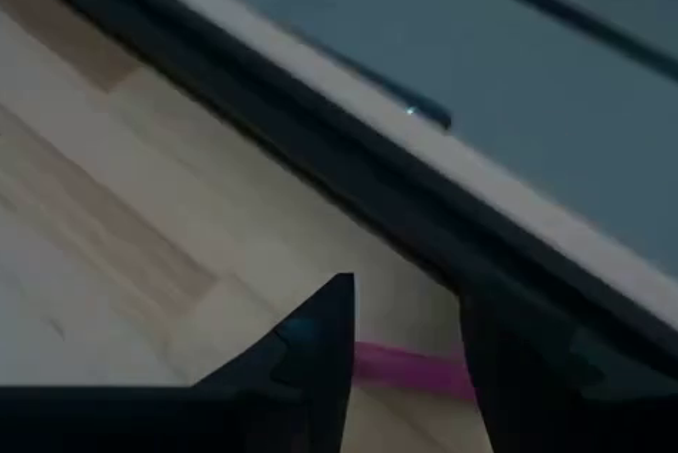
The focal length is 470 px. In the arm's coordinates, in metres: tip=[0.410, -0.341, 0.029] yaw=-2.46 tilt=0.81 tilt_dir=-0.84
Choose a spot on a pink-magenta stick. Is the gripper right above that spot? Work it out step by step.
Pink-magenta stick: pixel (406, 370)
Going straight down, the gripper lands at: (406, 316)
Error right in the image: about -0.001 m
Error up in the image: about -0.015 m
Image right, in the arm's axes = (cos(yaw), sin(yaw)) = (cos(-2.46), sin(-2.46)) = (-0.777, -0.630)
Image up, in the arm's axes = (-sin(yaw), cos(yaw)) = (0.630, -0.777)
Move = error right * image right + error up * image up = -0.001 * (-0.777, -0.630) + (-0.015) * (0.630, -0.777) = (-0.009, 0.012) m
Target = tip + move = (0.410, -0.341) + (-0.009, 0.012) = (0.401, -0.329) m
Length of the move = sqrt((-0.009)^2 + 0.012^2) = 0.015 m
Lined up (within 0.02 m)? 0.015 < 0.02, so yes
